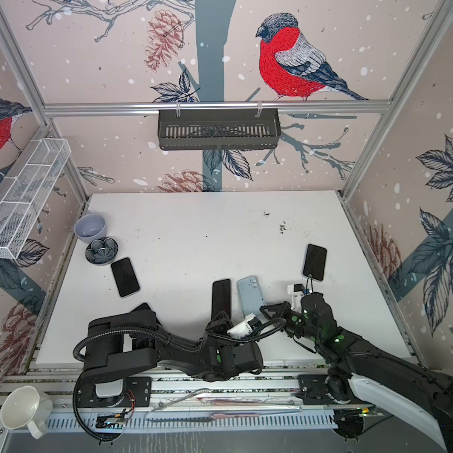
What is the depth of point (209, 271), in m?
0.998
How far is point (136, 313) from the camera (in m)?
0.479
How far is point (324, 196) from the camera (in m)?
1.243
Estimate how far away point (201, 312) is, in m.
0.887
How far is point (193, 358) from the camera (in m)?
0.535
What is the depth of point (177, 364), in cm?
52.4
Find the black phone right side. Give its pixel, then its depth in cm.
(317, 258), 103.5 cm
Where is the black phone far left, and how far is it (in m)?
(127, 283), 0.958 m
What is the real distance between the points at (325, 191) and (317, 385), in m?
0.815
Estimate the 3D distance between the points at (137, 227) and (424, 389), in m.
0.962
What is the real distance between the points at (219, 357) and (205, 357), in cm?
6.4
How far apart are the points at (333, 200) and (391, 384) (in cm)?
84.4
